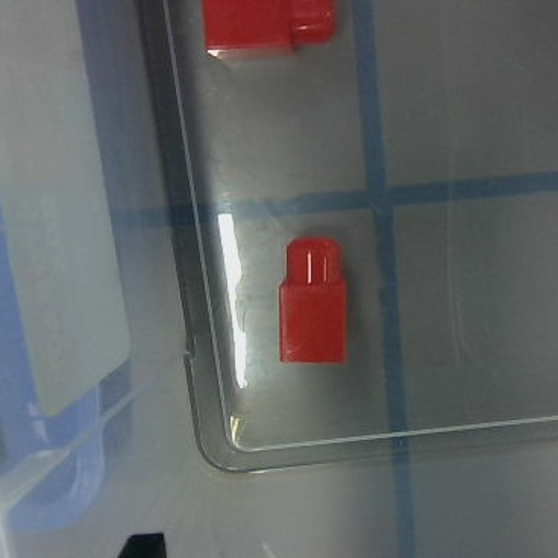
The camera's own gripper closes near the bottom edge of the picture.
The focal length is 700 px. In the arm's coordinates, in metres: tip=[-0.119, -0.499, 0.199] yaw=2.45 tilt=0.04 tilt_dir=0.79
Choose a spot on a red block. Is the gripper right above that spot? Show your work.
Red block: at (313, 290)
Spot straight below the gripper: (350, 344)
Offset right in the picture ≈ -0.018 m
Offset up in the picture ≈ 0.034 m
Picture right, in the arm's axes = (cos(yaw), sin(yaw)) = (cos(2.45), sin(2.45)) = (-0.770, 0.638)
Picture up, in the arm's axes = (-sin(yaw), cos(yaw)) = (-0.638, -0.770)
Move = offset right · picture right + offset up · picture up = -0.018 · (-0.770, 0.638) + 0.034 · (-0.638, -0.770) = (-0.008, -0.038) m
New position = tip + move = (-0.119, -0.499) + (-0.008, -0.038) = (-0.127, -0.537) m
Length of the move = √((-0.008)² + (-0.038)²) = 0.039 m
Lined up (within 0.02 m)? 0.039 ≥ 0.02, so no
